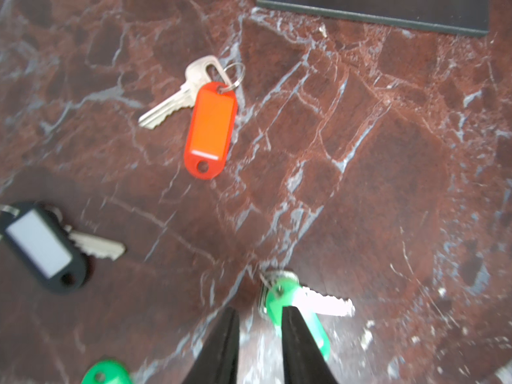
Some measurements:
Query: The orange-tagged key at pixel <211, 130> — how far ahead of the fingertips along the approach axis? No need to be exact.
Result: Roughly 0.06 m ahead of the tips.
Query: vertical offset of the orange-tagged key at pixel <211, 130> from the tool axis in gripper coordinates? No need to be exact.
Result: Go 0.06 m up.
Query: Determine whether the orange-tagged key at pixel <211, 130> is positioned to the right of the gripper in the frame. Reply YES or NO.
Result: NO
